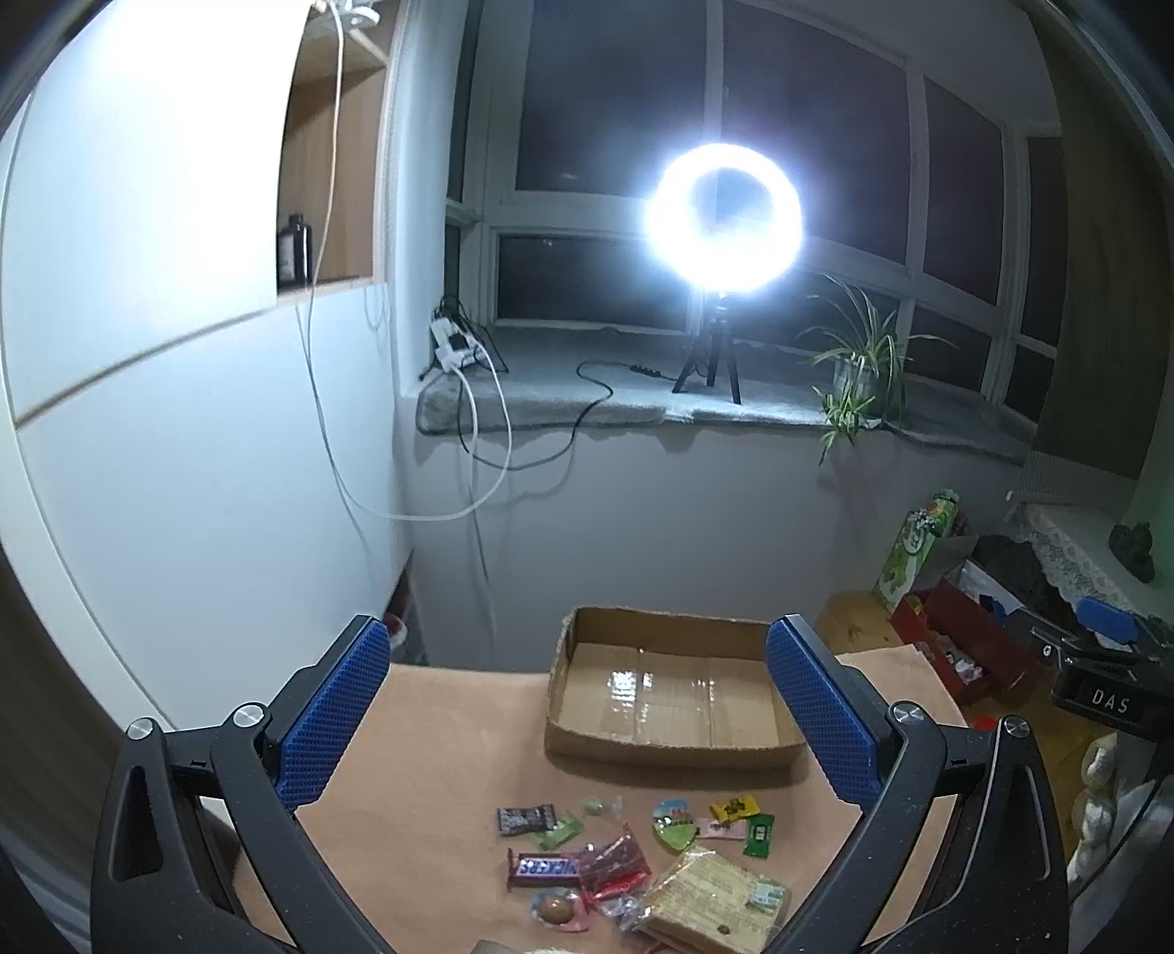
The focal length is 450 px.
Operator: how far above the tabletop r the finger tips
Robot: Around 31.5 cm
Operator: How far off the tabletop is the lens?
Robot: Around 40.7 cm
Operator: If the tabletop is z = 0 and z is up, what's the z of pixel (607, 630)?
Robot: Around 3.0 cm
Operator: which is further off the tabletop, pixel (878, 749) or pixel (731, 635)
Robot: Pixel (878, 749)
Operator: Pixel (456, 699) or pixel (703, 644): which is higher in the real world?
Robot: Pixel (703, 644)
